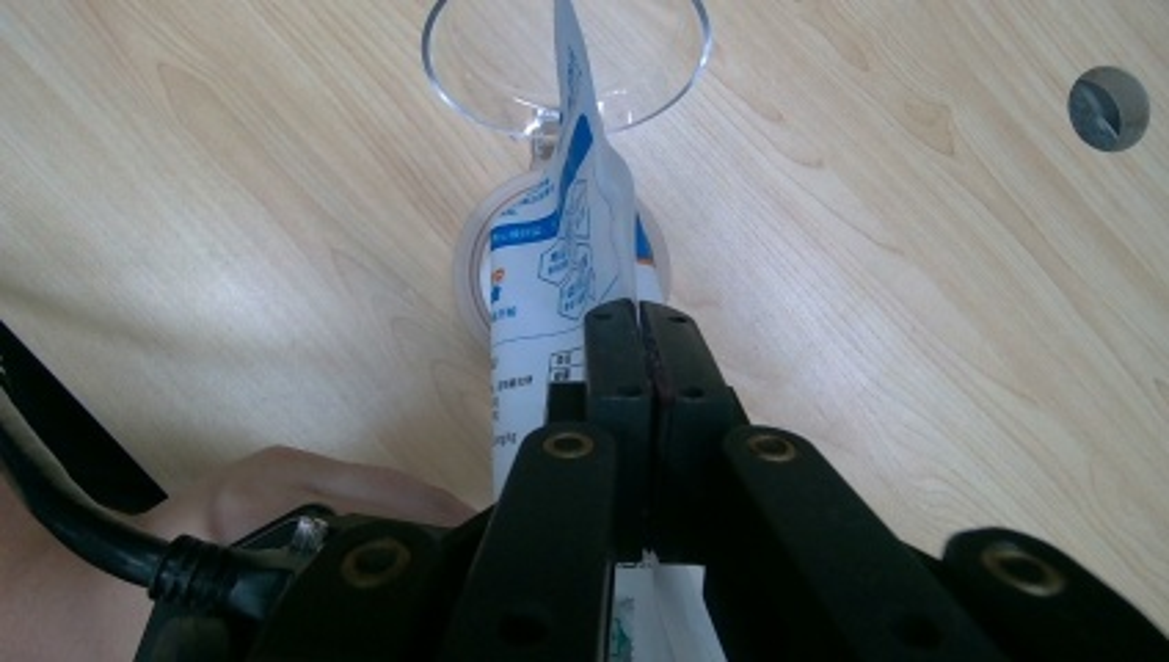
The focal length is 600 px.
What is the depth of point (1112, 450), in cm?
33.1
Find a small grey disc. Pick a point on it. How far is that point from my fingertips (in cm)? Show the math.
Where the fingertips would meet: at (631, 365), depth ~ 11.2 cm
Small grey disc: at (1109, 108), depth ~ 33.8 cm
Forward = object depth - fingertip depth = 33.8 - 11.2 = 22.6 cm
Right of the fingertips ~ 29.0 cm
Down from the fingertips ~ -13.2 cm
Straight-line distance = sqrt(forward**2 + right**2 + down**2) = sqrt(22.6**2 + 29.0**2 + (-13.2)**2) = 39.1 cm
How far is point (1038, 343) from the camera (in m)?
0.330
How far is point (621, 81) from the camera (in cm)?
31.7
